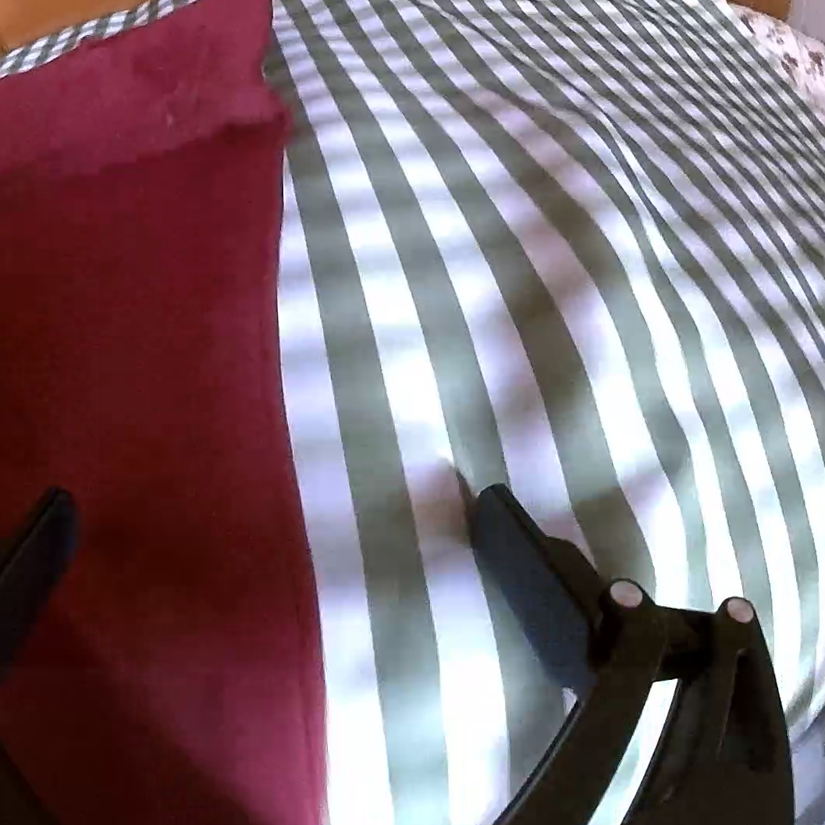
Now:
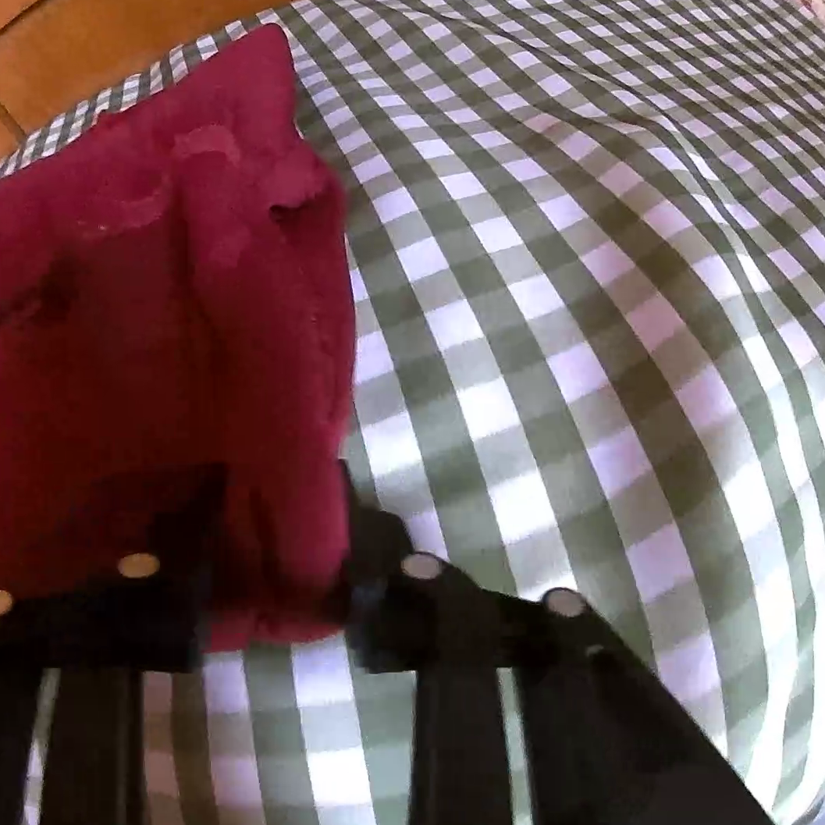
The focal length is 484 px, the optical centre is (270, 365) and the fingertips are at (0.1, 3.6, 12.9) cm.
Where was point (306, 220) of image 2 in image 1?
[253, 136]
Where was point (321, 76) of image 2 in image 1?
[294, 33]
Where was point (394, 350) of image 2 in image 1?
[311, 244]
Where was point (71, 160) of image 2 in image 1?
[51, 75]
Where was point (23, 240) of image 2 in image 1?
out of view
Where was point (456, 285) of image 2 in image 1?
[377, 203]
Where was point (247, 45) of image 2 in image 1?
out of view
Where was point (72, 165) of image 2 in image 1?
[51, 79]
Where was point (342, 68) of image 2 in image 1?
[315, 30]
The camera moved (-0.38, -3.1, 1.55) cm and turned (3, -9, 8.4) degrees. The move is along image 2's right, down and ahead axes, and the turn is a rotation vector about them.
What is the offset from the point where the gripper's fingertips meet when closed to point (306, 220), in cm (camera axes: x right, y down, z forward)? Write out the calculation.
Match in image 1: (253, 136)
Lens distortion: too large to triangulate
Estimated depth: about 17.7 cm
Right of the camera: about 1.4 cm
Down from the camera: about -5.5 cm
From the fingertips = (right, down, depth) - fingertips = (1.4, -5.5, 17.7) - (0.1, 3.6, 12.9) = (1.3, -9.1, 4.8) cm
Is that point where the fingertips would close? no
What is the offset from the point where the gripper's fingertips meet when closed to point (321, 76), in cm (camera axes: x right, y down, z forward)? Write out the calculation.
Match in image 1: (294, 33)
Lens distortion: too large to triangulate
Estimated depth: about 26.0 cm
Right of the camera: about 3.2 cm
Down from the camera: about -17.8 cm
From the fingertips = (right, down, depth) - fingertips = (3.2, -17.8, 26.0) - (0.1, 3.6, 12.9) = (3.1, -21.4, 13.1) cm
Is that point where the fingertips would close? no
